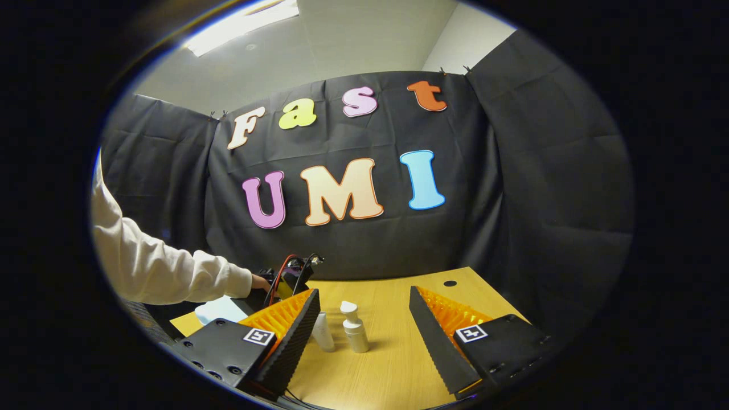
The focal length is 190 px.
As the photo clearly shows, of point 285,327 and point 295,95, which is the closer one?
point 285,327

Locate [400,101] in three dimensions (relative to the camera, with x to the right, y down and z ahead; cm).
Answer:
(21.2, -74.4, 91.4)

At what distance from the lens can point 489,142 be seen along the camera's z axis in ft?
2.56

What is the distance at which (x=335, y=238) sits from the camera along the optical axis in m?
0.83

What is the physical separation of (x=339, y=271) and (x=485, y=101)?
1404 millimetres

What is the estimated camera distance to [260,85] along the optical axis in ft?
3.99

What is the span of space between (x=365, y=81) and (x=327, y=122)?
49.4cm

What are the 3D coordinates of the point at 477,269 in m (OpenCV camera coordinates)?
(0.568, 0.339, 0.759)

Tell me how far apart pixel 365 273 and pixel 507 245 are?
75.6cm

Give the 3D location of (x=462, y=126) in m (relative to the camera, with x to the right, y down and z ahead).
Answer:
(0.541, -0.525, 0.815)

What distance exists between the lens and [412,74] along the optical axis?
37.45 inches

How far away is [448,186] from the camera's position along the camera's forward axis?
0.78 metres

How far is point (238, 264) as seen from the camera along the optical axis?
0.88m

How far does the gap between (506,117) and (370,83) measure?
90.6cm

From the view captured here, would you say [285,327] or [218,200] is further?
[218,200]

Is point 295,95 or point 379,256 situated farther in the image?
point 295,95

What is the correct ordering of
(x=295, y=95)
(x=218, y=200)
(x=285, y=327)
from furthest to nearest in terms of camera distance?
(x=295, y=95)
(x=218, y=200)
(x=285, y=327)

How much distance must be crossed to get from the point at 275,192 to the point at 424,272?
2.801 feet

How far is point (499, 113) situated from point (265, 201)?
4.623ft

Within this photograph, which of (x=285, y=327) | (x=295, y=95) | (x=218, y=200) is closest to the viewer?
(x=285, y=327)

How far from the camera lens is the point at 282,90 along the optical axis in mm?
1101

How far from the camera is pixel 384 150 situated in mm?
865

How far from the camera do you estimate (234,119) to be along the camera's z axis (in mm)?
1041
